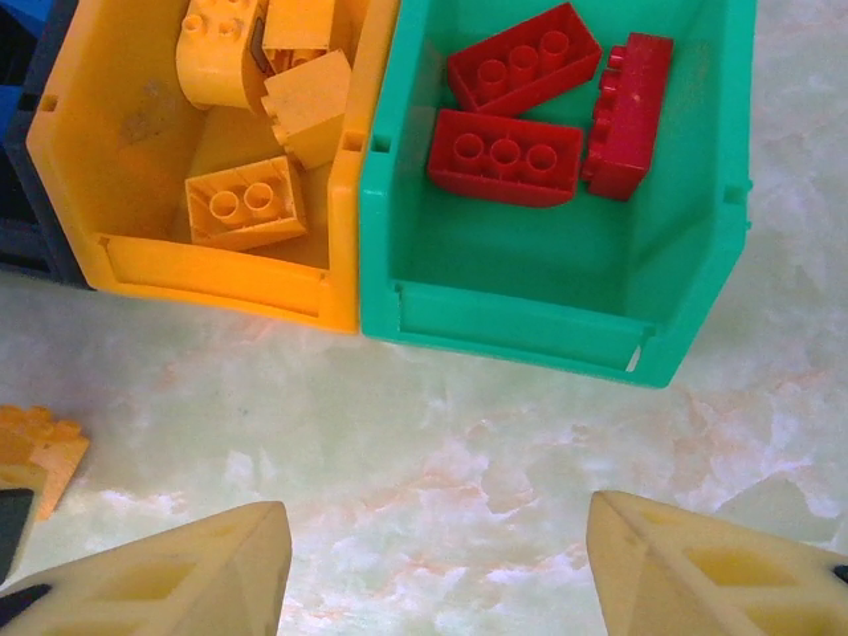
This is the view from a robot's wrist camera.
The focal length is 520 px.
1. Lateral shift needed to align the end effector with the green bin at 530,331?
[a] left: 1.4 inches
[b] right: 1.4 inches
b
2. Within 1.5 inches, is the end effector aimed at the orange bin at 199,272?
[a] Yes
[b] No
b
3. Looking down the gripper's axis, how far ahead of the tips is the orange bin at 199,272?
[a] 20.1 inches
[b] 5.0 inches
[c] 10.0 inches
b
4. Find the depth of the green bin at 530,331.
[a] 15.2 inches
[b] 7.6 inches
b
